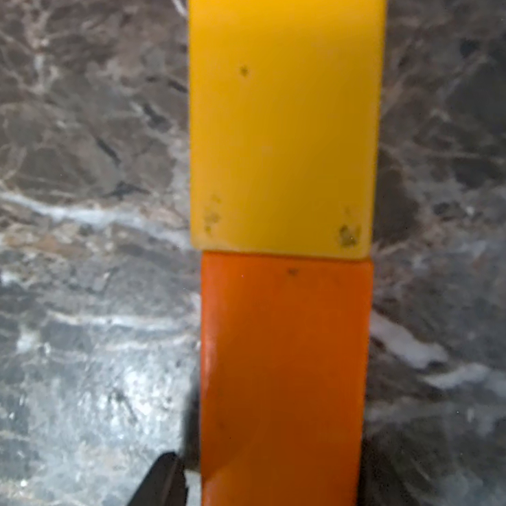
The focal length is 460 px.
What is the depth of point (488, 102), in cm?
8.0
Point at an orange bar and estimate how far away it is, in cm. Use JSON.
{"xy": [285, 391], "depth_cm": 8.0}
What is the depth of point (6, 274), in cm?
9.8
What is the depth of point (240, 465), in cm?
8.3
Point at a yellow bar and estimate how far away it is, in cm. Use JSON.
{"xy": [288, 32], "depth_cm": 6.8}
